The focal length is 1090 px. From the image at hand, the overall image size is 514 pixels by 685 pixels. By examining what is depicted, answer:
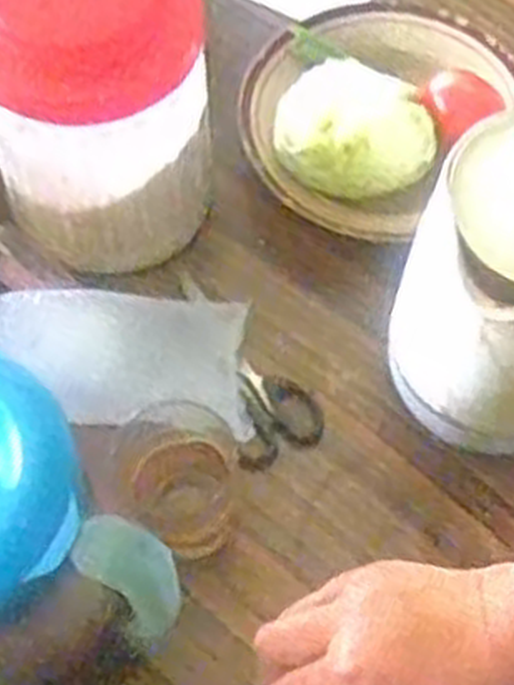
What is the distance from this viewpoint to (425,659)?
1.370ft

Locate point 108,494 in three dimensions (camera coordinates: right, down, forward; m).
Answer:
(-0.091, 0.093, 0.663)

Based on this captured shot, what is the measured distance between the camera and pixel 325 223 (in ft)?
2.48

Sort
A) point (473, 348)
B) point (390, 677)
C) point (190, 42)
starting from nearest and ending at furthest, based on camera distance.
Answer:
point (390, 677), point (473, 348), point (190, 42)

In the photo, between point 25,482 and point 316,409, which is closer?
point 25,482

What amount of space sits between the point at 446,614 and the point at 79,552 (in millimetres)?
151

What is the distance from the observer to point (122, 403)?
26.83 inches

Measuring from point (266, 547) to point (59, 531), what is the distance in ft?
0.81

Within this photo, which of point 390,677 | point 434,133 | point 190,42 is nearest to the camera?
point 390,677

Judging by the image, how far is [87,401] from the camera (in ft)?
2.23

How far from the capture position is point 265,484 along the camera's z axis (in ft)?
2.22

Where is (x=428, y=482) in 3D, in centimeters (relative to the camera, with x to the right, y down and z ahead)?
(11.1, 9.1, 69.5)

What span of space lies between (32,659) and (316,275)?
31.7 cm

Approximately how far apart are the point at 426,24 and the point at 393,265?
0.636 ft

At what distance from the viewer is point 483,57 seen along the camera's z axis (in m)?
0.82

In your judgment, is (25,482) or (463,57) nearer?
(25,482)

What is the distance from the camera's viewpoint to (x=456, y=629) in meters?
0.42

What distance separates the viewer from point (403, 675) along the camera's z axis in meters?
0.42

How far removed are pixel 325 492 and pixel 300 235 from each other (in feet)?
0.61

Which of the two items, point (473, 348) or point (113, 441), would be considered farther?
point (113, 441)

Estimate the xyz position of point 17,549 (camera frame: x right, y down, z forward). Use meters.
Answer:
(-0.095, 0.082, 0.429)

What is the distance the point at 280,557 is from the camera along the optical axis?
0.66 metres

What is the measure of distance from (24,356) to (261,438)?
0.507ft
